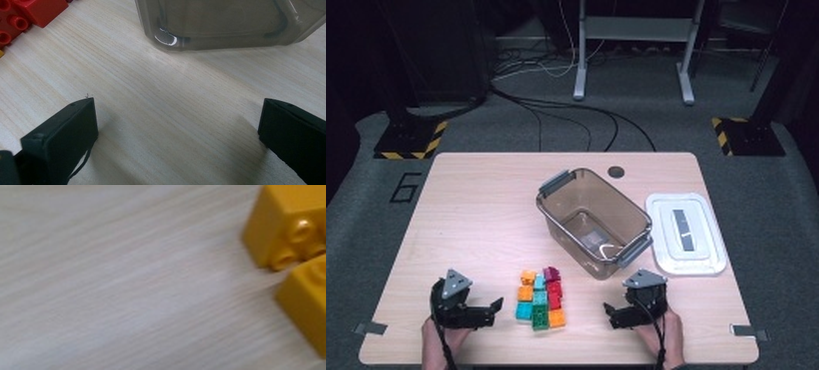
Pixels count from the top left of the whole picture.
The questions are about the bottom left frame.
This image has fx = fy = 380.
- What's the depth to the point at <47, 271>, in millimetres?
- 153 millimetres, roughly.
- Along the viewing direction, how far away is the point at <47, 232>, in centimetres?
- The depth is 16.6 centimetres.
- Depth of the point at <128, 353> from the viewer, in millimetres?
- Approximately 135 millimetres.
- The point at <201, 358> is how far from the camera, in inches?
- 5.4 inches or so.
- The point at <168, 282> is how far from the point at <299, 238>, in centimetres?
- Around 5.3 centimetres, point to point.
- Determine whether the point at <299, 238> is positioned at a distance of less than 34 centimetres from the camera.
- yes
